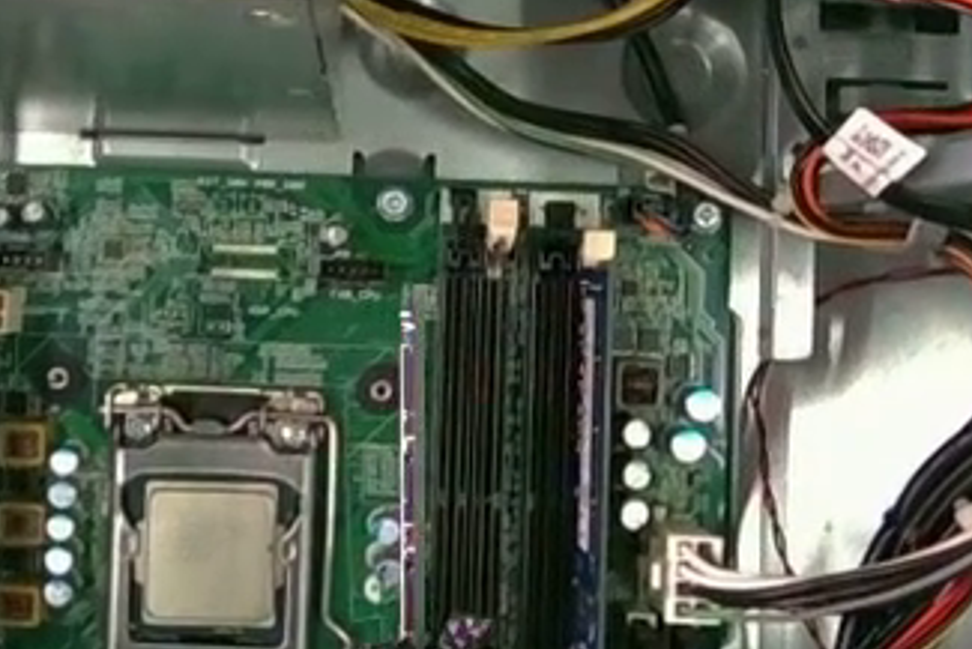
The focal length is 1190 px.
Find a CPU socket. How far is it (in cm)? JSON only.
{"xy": [216, 465], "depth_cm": 27.1}
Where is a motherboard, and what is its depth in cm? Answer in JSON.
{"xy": [85, 450], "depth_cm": 27.6}
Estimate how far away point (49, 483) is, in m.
0.27
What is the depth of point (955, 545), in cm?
21.8
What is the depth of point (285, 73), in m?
0.19
